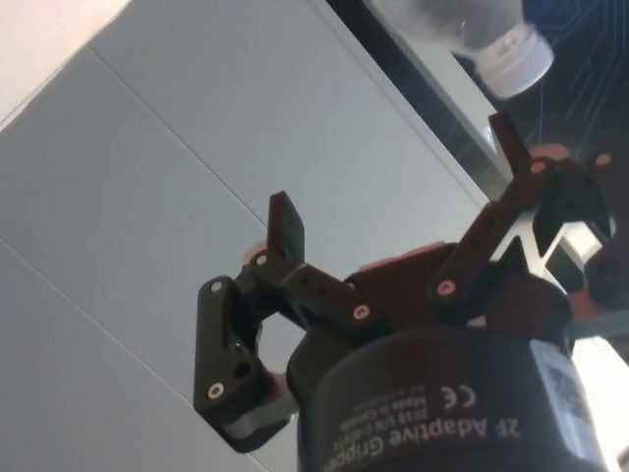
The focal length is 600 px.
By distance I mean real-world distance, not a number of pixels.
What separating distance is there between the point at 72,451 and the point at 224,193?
71.5 centimetres

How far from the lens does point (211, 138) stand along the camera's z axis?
4.207ft

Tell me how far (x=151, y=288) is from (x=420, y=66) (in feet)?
2.95

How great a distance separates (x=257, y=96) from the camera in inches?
50.16

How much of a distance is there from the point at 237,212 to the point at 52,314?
0.46 meters

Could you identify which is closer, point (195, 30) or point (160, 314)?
point (195, 30)

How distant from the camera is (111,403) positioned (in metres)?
1.40

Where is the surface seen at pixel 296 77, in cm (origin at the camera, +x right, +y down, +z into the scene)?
(-4.3, -36.1, 127.6)

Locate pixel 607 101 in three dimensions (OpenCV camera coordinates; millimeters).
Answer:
(1252, -623, 2594)

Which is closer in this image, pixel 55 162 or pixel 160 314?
pixel 55 162

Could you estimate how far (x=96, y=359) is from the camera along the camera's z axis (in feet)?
4.50

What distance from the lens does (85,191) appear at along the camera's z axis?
127.2 centimetres

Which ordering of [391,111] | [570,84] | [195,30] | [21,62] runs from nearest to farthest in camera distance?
1. [21,62]
2. [195,30]
3. [391,111]
4. [570,84]

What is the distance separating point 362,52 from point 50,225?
0.76 metres

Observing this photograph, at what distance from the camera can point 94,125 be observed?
1.24 metres

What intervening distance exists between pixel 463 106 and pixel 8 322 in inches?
49.18

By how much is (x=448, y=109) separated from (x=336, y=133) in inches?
17.74

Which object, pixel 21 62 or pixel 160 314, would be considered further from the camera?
pixel 160 314

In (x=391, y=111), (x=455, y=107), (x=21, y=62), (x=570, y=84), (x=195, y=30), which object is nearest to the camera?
(x=21, y=62)

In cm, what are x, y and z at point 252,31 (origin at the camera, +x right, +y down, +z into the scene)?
(-13.3, -44.3, 124.0)

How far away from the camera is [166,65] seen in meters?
1.23

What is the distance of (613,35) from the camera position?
2.52 m

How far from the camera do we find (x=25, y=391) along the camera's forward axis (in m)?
1.36
